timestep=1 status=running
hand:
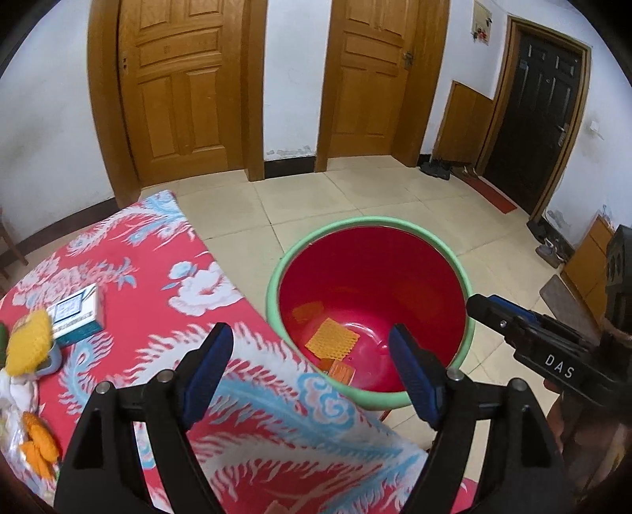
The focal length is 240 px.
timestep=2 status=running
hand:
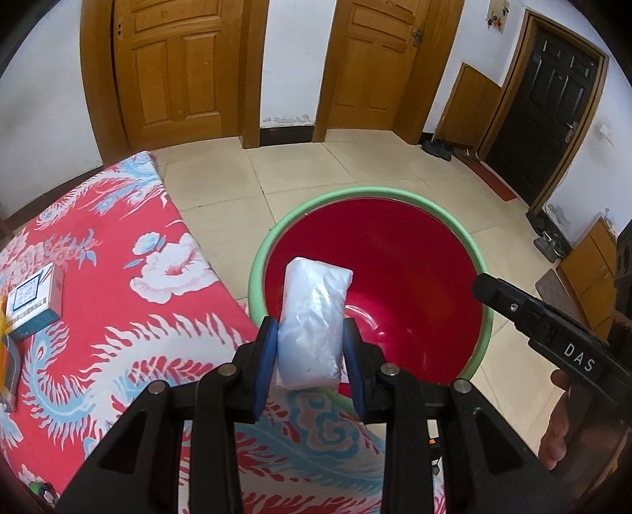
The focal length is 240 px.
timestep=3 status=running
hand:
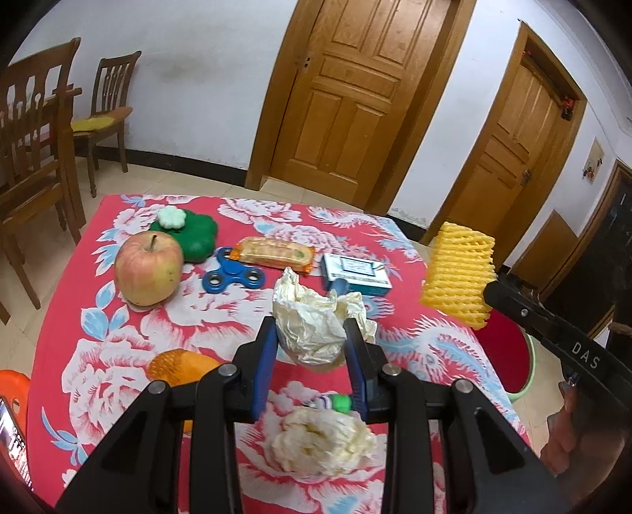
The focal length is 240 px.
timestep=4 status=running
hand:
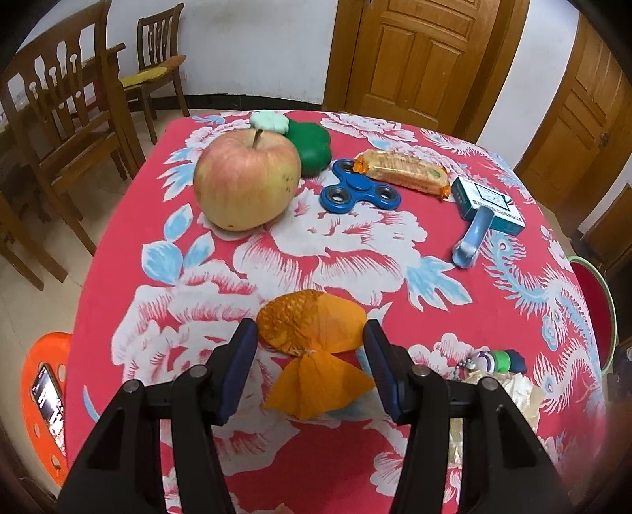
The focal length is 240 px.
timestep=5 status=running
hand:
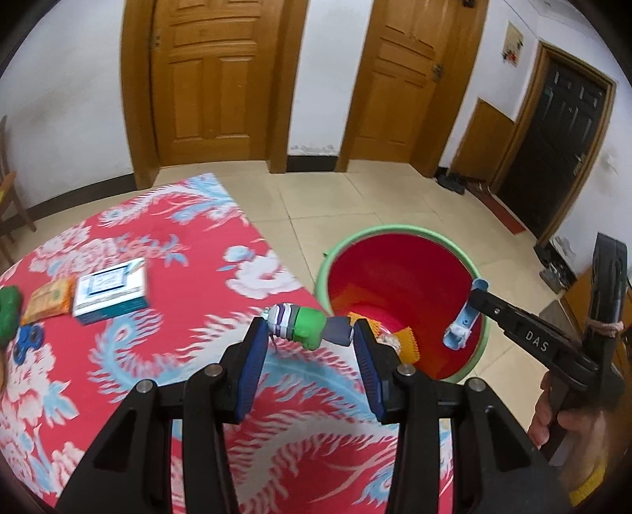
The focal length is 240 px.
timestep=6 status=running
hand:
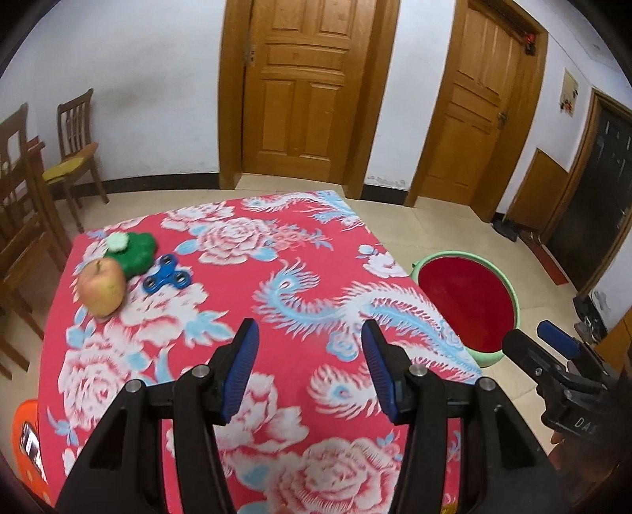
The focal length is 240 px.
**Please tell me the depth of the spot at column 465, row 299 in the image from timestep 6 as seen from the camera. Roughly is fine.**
48 centimeters.

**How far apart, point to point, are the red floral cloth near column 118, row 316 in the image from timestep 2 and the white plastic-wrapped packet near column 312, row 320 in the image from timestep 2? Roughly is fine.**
14 centimeters.

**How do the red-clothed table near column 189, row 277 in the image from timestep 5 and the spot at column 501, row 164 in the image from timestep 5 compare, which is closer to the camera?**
The red-clothed table near column 189, row 277 in the image from timestep 5.

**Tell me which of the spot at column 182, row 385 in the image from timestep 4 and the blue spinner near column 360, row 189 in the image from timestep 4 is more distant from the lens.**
The blue spinner near column 360, row 189 in the image from timestep 4.

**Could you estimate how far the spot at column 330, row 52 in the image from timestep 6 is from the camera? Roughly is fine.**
113 centimeters.

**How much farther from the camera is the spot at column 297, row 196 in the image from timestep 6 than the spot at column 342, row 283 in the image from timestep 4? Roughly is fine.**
32 centimeters.

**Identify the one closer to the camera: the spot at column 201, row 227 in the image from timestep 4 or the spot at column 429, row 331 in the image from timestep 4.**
The spot at column 429, row 331 in the image from timestep 4.

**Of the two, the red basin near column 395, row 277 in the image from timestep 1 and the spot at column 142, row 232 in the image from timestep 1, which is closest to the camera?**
The spot at column 142, row 232 in the image from timestep 1.

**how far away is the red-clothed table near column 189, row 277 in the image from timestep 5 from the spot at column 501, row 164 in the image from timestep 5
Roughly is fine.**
283 centimeters.

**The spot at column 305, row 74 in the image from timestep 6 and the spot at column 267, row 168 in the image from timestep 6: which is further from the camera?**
The spot at column 267, row 168 in the image from timestep 6.

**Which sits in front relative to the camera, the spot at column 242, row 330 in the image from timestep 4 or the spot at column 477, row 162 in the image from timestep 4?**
The spot at column 242, row 330 in the image from timestep 4.

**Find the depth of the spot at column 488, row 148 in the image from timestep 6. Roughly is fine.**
154 centimeters.

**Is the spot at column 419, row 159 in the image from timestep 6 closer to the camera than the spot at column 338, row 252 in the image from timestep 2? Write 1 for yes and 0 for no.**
0

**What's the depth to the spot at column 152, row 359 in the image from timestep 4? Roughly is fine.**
12 centimeters.

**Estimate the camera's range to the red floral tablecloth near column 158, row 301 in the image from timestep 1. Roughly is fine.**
19 centimeters.

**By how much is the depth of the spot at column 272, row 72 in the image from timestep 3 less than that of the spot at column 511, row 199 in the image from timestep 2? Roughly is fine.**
53 centimeters.

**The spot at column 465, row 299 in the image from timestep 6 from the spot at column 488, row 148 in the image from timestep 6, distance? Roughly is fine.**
191 centimeters.

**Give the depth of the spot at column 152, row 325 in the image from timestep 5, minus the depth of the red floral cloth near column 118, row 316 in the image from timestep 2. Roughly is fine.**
5 centimeters.

